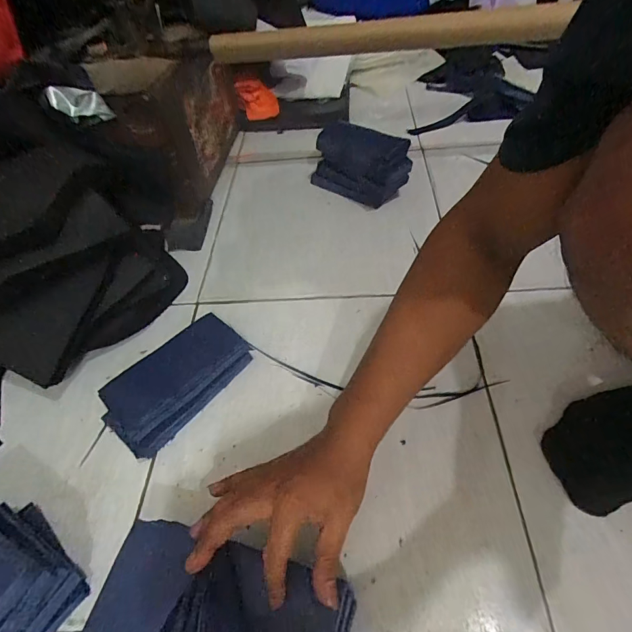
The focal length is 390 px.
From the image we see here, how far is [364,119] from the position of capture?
41.62 inches

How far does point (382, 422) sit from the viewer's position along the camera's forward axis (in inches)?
13.78

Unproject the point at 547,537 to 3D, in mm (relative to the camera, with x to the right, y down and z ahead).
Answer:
(227, 217, 378)

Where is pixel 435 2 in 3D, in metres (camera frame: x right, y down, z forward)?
(0.375, -0.986, 1.213)

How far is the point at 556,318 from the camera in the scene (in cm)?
52.4

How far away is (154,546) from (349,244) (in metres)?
0.547

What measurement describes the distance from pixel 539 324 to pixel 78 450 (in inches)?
24.02

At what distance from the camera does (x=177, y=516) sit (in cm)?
41.2

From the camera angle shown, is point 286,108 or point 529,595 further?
point 286,108

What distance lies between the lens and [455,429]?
449mm

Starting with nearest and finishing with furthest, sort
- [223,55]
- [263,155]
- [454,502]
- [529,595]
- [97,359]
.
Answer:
[529,595] → [454,502] → [97,359] → [223,55] → [263,155]

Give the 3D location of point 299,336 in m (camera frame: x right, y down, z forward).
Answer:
(-0.024, 0.029, 0.552)

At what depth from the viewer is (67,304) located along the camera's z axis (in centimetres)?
49.5

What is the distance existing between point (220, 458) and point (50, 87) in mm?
524

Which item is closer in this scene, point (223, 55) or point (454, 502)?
point (454, 502)

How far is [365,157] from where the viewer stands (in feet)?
2.254

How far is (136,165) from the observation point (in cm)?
62.6

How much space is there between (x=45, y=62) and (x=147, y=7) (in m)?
0.191

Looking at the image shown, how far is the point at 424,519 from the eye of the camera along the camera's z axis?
0.392 metres

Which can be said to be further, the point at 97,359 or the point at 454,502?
the point at 97,359

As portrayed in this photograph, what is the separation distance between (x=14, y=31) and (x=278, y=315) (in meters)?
0.492

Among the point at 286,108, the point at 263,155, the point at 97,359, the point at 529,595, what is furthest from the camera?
the point at 286,108

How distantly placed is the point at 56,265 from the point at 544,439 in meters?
0.598
